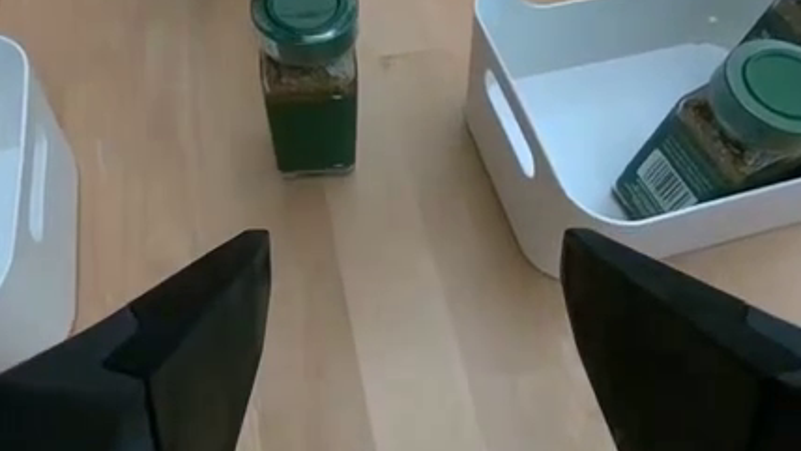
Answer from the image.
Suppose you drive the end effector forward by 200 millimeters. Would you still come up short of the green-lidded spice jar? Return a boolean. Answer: false
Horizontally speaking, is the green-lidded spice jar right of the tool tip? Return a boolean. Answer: false
